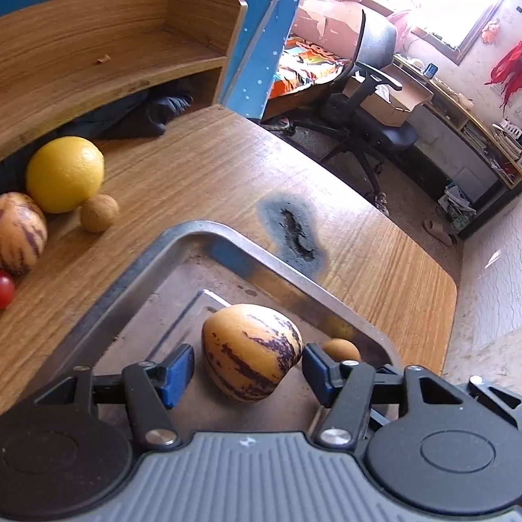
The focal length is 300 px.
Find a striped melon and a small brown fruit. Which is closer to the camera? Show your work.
Striped melon: at (251, 345), depth ~ 13.3 cm
Small brown fruit: at (99, 213), depth ~ 17.8 cm
Compare the depths: 13.3 < 17.8
Closer: striped melon
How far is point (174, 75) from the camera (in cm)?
22.0
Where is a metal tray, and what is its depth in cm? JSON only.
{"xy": [202, 267], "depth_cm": 20.2}
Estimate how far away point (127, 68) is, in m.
0.195
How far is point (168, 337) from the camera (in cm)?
17.3
